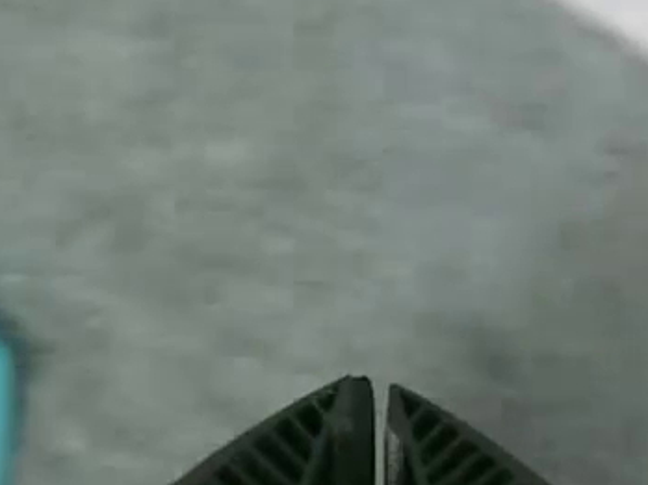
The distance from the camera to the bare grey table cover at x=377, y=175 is 9.8 in.
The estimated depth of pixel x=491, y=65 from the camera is 10.5 in.
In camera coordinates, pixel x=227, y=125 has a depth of 9.5 in.
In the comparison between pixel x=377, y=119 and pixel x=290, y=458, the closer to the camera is pixel x=290, y=458.
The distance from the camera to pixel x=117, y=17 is 9.5 in.
